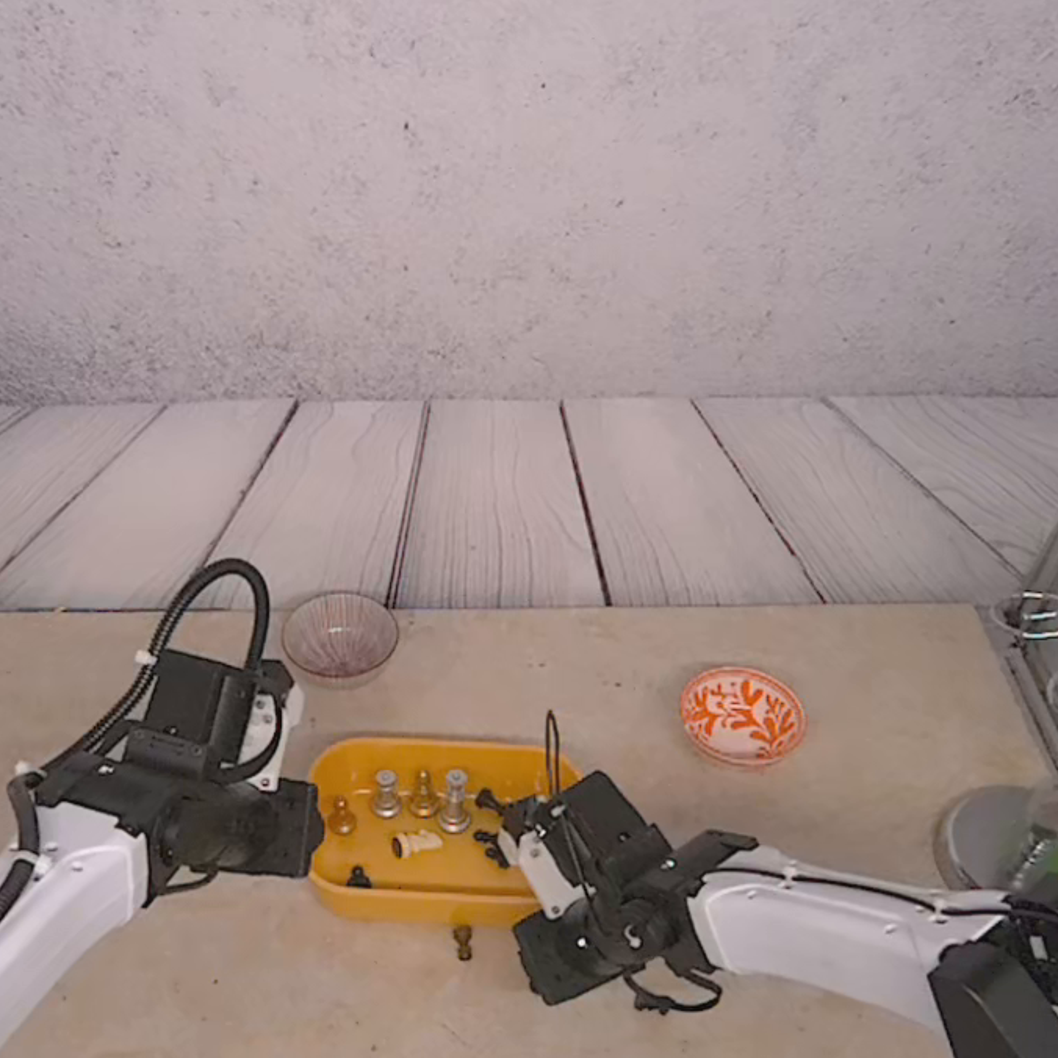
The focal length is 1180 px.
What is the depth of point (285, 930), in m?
1.01
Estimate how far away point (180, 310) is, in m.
1.01
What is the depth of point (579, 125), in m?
0.90
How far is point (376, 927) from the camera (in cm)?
100.6
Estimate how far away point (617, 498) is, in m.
1.17
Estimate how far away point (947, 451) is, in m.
1.13
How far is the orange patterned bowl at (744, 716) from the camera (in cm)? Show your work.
Endpoints: (681, 716), (806, 716)
Physical size ≈ 11.3 cm
Size in pixels = 806 - 681 = 125 px
Depth = focal length × physical size / size in pixels = 1180 × 11.3 / 125 = 106.7 cm
